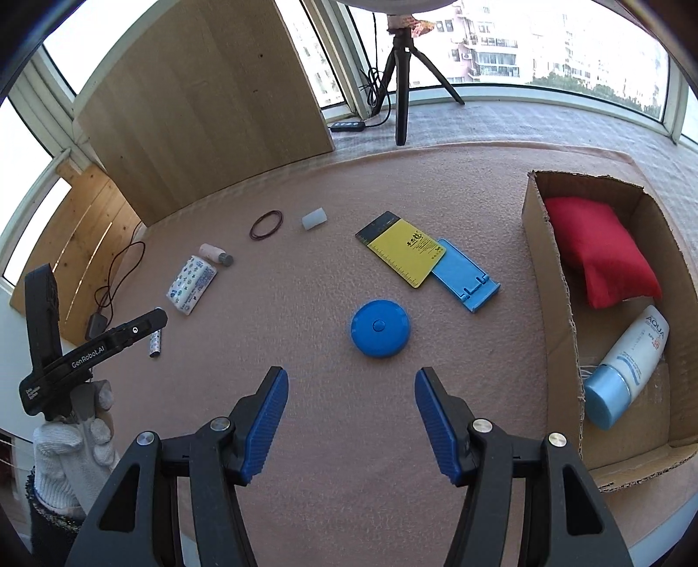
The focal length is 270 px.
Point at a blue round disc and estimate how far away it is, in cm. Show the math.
Location: (381, 323)
Edge pixels: (350, 328), (410, 328)
Size in pixels = 410 - 350 = 60 px
Real size ≈ 5.0 cm
Depth = focal length × real size / size in pixels = 270 × 5.0 / 60 = 22.5 cm
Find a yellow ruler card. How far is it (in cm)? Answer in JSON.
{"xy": [403, 247], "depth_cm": 26.1}
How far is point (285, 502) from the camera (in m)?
0.185
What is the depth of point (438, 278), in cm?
23.6
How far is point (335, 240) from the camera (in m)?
0.299
